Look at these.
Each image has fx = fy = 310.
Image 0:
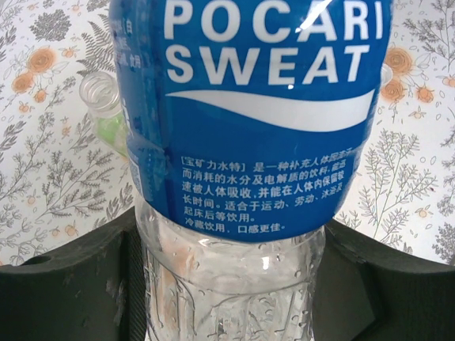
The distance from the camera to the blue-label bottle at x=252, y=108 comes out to 5.5cm.
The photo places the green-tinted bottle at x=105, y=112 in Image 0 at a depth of 24.2cm.
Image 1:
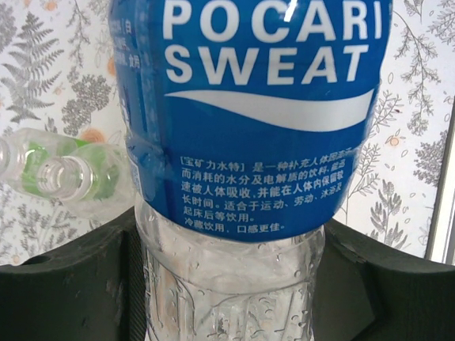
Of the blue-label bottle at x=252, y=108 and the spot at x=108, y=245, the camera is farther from the spot at x=108, y=245.
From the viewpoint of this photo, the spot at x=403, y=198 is 29.5cm away.
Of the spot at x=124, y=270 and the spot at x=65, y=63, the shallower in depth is the spot at x=124, y=270.
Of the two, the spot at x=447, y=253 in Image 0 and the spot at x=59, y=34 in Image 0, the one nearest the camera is the spot at x=447, y=253 in Image 0.
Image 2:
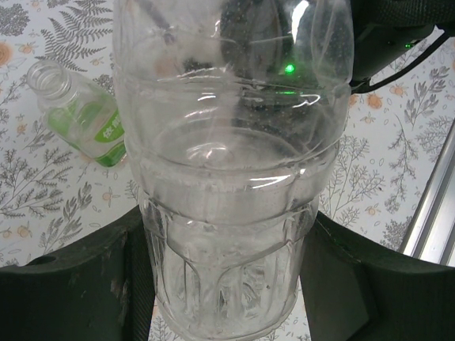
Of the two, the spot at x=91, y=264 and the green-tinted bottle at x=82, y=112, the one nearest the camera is the spot at x=91, y=264.
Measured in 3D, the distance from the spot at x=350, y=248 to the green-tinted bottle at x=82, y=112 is 24.4cm.
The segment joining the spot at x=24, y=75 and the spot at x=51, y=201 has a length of 18.3cm.
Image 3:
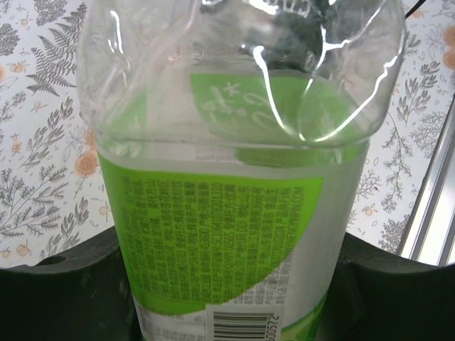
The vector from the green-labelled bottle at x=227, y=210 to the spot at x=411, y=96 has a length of 43.5cm.
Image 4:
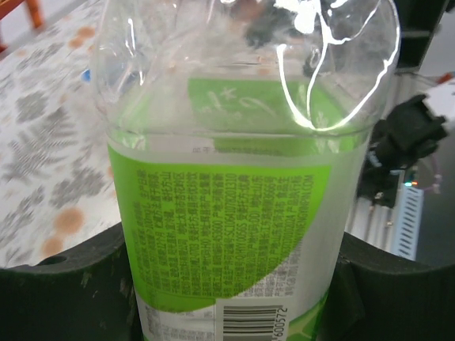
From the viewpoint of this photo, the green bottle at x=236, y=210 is 6.0cm away.
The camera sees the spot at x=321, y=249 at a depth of 6.8cm.
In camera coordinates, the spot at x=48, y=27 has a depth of 65.7cm.
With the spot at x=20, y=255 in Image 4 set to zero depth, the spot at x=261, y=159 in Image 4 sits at -36.7cm.
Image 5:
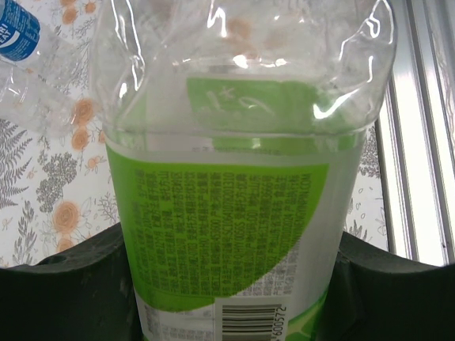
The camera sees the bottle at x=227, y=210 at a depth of 5.7cm.
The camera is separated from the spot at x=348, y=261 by 7.3cm.
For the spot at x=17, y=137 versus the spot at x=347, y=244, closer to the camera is the spot at x=347, y=244.
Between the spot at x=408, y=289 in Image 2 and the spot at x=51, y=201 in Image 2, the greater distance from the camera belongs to the spot at x=51, y=201 in Image 2.
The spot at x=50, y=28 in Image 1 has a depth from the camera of 41.2cm.
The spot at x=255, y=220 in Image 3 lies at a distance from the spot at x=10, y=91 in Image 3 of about 47.9cm.
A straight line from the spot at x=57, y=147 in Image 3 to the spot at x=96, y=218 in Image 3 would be 10.9cm long.
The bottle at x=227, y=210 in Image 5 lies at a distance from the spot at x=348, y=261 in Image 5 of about 3.6cm.
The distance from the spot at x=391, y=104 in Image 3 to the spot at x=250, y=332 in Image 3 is 40.5cm.
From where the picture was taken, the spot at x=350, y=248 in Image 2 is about 8.5cm away.
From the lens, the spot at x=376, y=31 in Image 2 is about 17.0cm away.
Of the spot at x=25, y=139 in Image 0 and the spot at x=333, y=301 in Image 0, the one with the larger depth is the spot at x=25, y=139 in Image 0.
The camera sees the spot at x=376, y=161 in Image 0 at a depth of 36.0cm.
